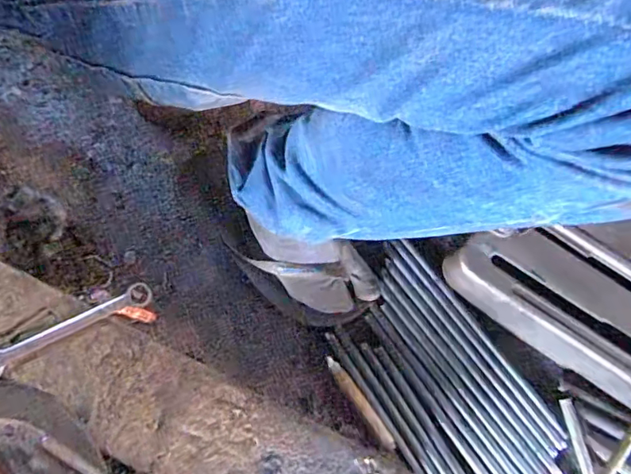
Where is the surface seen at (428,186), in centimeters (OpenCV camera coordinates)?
(5.3, -2.4, 24.0)

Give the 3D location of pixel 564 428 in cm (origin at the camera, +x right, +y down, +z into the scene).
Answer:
(28.7, 22.0, 58.1)

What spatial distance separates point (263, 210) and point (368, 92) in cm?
24.0

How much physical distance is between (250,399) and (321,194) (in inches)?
10.65

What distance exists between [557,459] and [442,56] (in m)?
0.557

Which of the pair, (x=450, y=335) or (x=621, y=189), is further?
(x=450, y=335)

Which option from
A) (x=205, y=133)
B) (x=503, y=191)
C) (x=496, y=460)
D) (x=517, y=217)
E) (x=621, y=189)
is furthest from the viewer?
(x=205, y=133)

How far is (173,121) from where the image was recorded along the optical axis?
662 millimetres

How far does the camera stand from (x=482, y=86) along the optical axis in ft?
0.588

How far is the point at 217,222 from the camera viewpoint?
0.630 meters

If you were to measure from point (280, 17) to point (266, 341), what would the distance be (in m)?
0.443

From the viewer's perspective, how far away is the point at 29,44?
0.679m

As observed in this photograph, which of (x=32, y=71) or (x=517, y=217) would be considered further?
(x=32, y=71)

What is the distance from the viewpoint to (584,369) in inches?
22.72

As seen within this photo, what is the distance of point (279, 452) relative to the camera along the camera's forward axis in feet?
1.715

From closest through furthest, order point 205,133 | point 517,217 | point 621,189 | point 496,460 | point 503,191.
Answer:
1. point 621,189
2. point 503,191
3. point 517,217
4. point 496,460
5. point 205,133

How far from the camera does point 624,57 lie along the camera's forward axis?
0.507 feet

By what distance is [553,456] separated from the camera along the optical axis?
575 millimetres

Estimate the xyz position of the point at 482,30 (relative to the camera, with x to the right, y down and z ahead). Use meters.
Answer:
(0.054, -0.066, 0.168)

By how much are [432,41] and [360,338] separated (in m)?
0.464

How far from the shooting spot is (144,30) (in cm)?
27.6

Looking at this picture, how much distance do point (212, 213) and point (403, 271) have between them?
246mm

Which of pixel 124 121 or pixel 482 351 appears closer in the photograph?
pixel 482 351
